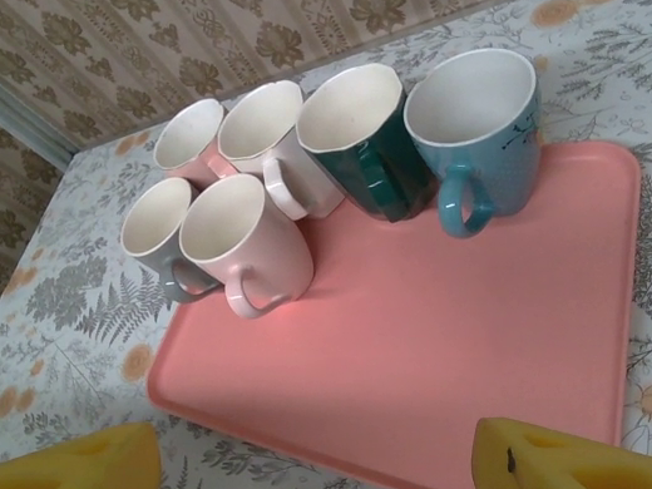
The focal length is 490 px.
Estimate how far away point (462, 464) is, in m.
0.298
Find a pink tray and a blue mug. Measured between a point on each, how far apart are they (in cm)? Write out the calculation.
Pink tray: at (406, 370), depth ≈ 34.7 cm
Blue mug: at (475, 119), depth ≈ 34.7 cm
Offset across the image ≈ 18.5 cm
Depth offset = 34.7 - 34.7 = 0.0 cm
Straight-line distance = sqrt(offset across the image^2 + depth offset^2) = sqrt(18.5^2 + 0.0^2) = 18.5 cm
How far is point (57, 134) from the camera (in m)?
0.882
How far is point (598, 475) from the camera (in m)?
0.071
